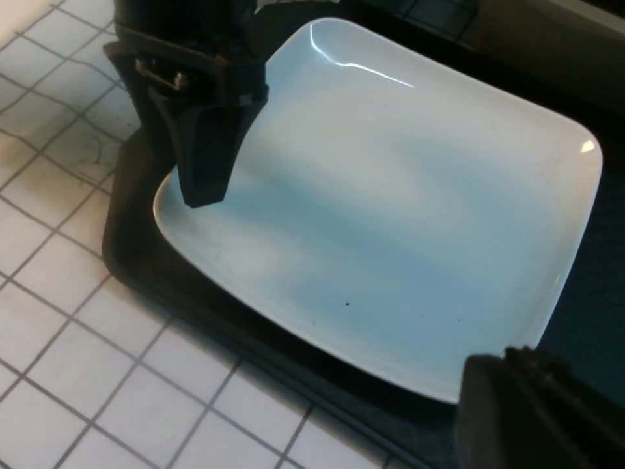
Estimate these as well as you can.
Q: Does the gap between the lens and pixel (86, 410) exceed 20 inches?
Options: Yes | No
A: No
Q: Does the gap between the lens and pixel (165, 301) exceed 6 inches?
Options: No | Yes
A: Yes
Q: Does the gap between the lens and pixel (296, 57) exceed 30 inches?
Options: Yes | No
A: No
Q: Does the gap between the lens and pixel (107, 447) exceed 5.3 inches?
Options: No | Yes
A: Yes
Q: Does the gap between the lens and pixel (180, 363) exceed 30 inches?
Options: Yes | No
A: No
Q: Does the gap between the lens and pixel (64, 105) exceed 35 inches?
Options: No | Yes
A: No
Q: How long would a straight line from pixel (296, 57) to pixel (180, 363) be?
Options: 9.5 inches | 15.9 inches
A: 9.5 inches
